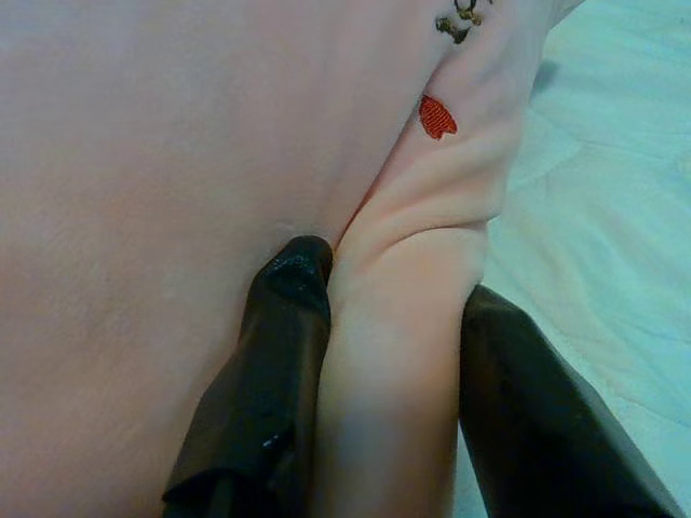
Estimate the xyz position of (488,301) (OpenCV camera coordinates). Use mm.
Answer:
(27, 9, 82)

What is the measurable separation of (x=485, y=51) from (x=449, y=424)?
85 mm

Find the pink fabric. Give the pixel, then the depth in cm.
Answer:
(398,323), 7.8 cm

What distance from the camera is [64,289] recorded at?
7.0 cm

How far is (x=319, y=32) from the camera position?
9.5cm

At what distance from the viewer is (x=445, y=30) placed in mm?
102

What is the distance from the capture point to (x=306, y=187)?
9.7cm

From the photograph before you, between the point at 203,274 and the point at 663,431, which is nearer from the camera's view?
the point at 203,274

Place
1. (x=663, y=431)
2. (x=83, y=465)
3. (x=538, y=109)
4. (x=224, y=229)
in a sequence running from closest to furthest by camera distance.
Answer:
(x=83, y=465) < (x=224, y=229) < (x=663, y=431) < (x=538, y=109)

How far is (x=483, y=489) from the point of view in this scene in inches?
2.78

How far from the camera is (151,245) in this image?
7.8cm

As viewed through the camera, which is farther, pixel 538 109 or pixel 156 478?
pixel 538 109

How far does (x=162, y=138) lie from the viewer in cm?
8.2

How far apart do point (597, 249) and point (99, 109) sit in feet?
0.535

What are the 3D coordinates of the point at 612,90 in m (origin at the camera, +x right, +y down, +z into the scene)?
(0.133, -0.082, 0.216)

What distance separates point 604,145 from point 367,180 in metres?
0.149

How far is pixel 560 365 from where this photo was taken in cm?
6.5
